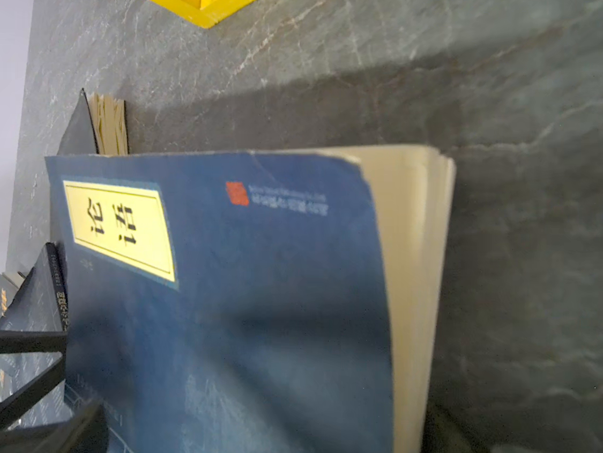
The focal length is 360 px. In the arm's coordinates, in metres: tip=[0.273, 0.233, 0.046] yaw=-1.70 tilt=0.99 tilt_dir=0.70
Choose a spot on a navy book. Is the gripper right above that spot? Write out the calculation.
Navy book: at (253, 268)
Where the gripper would land: (270, 418)
Gap right in the picture ~ 0.002 m
Gap up in the picture ~ 0.038 m
Picture right, in the arm's axes = (cos(yaw), sin(yaw)) = (cos(-1.70), sin(-1.70)) = (-0.129, -0.992)
Picture up, in the arm's axes = (-sin(yaw), cos(yaw)) = (0.992, -0.129)
Move = gap right * picture right + gap up * picture up = 0.002 * (-0.129, -0.992) + 0.038 * (0.992, -0.129) = (0.037, -0.007) m
New position = tip + move = (0.273, 0.233) + (0.037, -0.007) = (0.310, 0.226) m
Length of the move = sqrt(0.037**2 + (-0.007)**2) = 0.038 m
Lined up (within 0.02 m)? 0.038 >= 0.02, so no
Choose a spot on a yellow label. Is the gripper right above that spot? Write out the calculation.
Yellow label: at (117, 217)
Where the gripper would land: (270, 418)
Gap right in the picture ~ -0.070 m
Gap up in the picture ~ 0.056 m
Picture right, in the arm's axes = (cos(yaw), sin(yaw)) = (cos(-1.70), sin(-1.70)) = (-0.129, -0.992)
Picture up, in the arm's axes = (-sin(yaw), cos(yaw)) = (0.992, -0.129)
Move = gap right * picture right + gap up * picture up = -0.070 * (-0.129, -0.992) + 0.056 * (0.992, -0.129) = (0.065, 0.062) m
New position = tip + move = (0.273, 0.233) + (0.065, 0.062) = (0.338, 0.295) m
Length of the move = sqrt(0.065**2 + 0.062**2) = 0.090 m
Lined up (within 0.02 m)? 0.090 >= 0.02, so no
